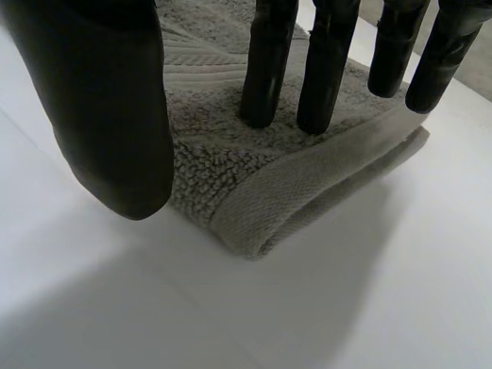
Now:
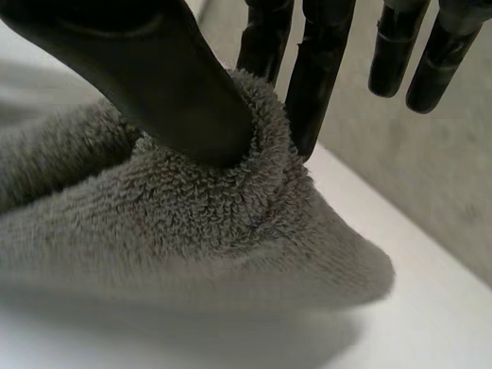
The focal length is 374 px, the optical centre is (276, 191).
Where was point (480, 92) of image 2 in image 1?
out of view
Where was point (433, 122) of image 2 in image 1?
out of view
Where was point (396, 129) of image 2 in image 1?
out of view
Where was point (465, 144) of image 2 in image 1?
out of view
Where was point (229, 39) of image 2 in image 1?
out of view
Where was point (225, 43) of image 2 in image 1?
out of view
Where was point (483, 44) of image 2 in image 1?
out of view
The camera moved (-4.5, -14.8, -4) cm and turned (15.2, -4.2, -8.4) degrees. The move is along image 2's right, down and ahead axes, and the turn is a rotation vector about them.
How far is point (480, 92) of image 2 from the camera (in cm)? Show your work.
Same point in image 1: out of view, so can't triangulate
Depth by eye ≈ 57.3 cm
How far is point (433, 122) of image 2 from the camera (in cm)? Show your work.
Same point in image 1: out of view, so can't triangulate
Depth by eye ≈ 61.9 cm
